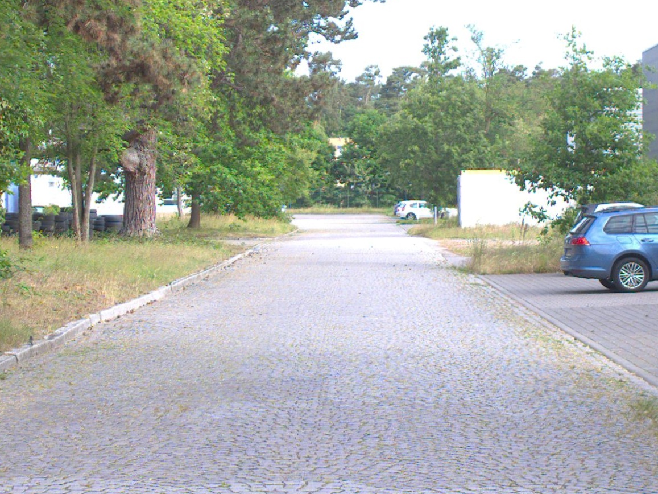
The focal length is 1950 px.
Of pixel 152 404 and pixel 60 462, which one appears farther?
pixel 152 404

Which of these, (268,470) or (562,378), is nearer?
(268,470)

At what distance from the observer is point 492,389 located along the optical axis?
16.7 metres

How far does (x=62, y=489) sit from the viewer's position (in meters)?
10.4

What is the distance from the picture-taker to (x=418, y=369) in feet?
60.1

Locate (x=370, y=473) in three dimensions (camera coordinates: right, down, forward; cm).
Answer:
(24, 129, 1114)

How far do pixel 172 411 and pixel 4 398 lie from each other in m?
2.25

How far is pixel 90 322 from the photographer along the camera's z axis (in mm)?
24340

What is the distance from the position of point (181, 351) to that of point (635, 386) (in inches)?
205

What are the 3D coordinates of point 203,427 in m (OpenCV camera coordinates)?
(-0.86, 1.23, 13.35)

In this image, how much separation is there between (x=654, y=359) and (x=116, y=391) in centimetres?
675

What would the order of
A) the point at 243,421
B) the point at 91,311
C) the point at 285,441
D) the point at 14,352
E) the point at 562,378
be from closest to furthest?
the point at 285,441, the point at 243,421, the point at 562,378, the point at 14,352, the point at 91,311

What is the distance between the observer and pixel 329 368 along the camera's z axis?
1831 cm

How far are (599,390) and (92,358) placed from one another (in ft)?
18.9

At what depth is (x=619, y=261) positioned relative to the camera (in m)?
34.1

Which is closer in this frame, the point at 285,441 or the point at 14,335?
the point at 285,441

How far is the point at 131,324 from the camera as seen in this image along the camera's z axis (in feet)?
85.5

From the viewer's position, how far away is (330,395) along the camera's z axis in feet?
51.1

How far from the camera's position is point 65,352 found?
21.3 metres

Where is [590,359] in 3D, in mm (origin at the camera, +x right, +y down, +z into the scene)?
(2737, 1167, 20522)

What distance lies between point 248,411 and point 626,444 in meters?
3.08

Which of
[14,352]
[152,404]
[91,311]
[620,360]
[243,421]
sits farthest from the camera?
[91,311]

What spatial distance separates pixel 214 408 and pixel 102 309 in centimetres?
1146
